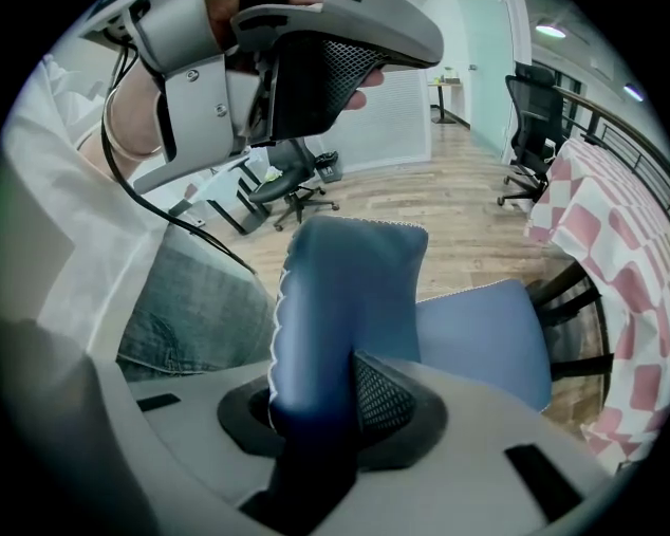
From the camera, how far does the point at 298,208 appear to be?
1417 millimetres

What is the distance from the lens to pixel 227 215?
1.645 meters

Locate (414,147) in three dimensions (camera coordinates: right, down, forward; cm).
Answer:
(83.9, -128.1, 136.3)

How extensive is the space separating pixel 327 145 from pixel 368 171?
1.803 feet

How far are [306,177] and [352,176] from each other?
2.491 feet

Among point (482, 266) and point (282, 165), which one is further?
point (282, 165)

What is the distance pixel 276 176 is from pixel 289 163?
205 millimetres

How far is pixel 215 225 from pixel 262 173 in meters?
1.520

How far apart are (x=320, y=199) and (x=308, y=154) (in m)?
0.550

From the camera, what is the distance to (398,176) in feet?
4.735

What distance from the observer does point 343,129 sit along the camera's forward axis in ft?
4.450

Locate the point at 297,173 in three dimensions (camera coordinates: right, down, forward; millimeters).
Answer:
(-286, -720, 1109)

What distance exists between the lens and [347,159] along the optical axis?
64.68 inches

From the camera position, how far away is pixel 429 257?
909mm

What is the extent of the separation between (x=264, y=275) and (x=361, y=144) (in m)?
1.658

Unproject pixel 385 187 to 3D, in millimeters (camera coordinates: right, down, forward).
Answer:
(478, -771, 1404)

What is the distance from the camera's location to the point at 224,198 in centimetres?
129.0

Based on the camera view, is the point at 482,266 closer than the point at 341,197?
Yes

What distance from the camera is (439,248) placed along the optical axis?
35.90 inches

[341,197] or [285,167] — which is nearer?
[285,167]

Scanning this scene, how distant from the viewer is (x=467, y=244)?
0.847 meters

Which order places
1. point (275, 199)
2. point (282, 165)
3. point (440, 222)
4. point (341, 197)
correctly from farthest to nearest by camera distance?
1. point (341, 197)
2. point (282, 165)
3. point (275, 199)
4. point (440, 222)

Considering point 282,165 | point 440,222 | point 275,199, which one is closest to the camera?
point 440,222
